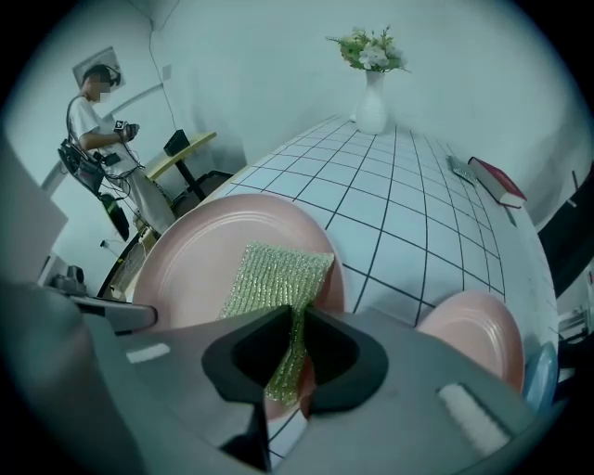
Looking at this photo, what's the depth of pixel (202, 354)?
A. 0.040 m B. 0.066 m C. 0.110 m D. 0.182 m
A
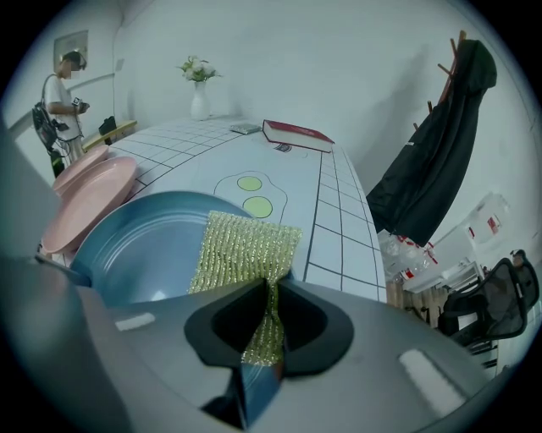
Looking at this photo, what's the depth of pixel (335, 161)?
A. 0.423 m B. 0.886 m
A
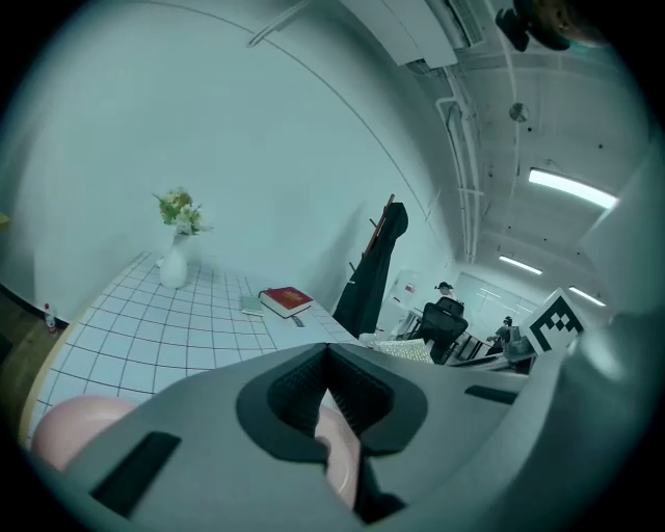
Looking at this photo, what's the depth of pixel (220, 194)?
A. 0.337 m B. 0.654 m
B
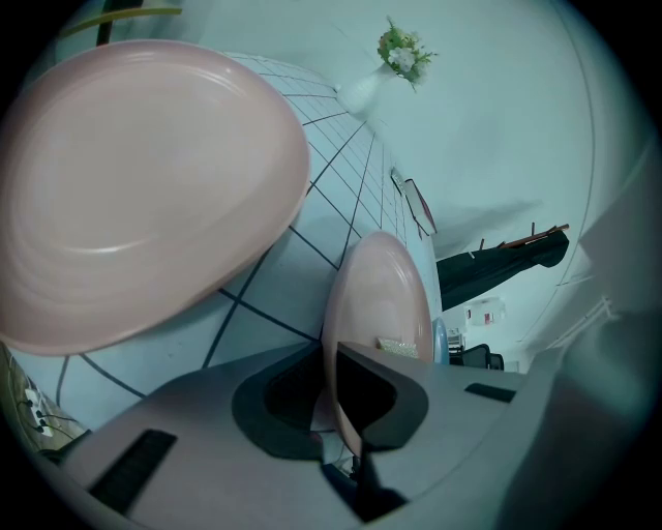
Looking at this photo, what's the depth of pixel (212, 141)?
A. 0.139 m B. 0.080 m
B
